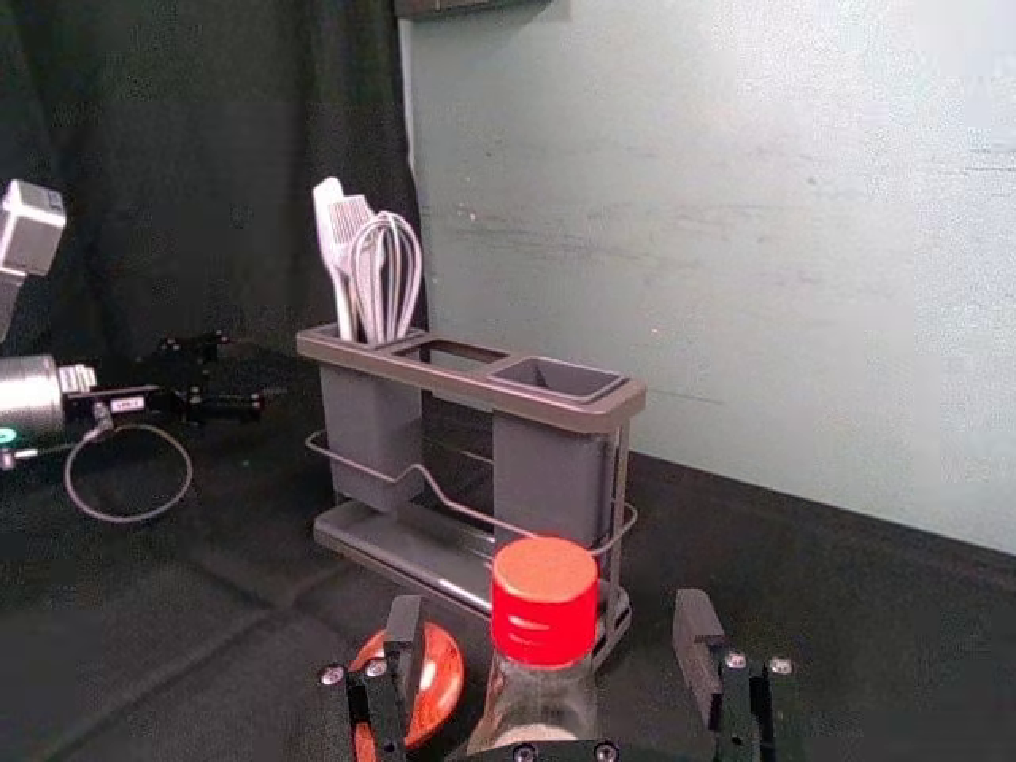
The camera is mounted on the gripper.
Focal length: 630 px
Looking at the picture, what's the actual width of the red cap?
1.1 inches
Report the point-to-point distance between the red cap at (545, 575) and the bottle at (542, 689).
1.2 inches
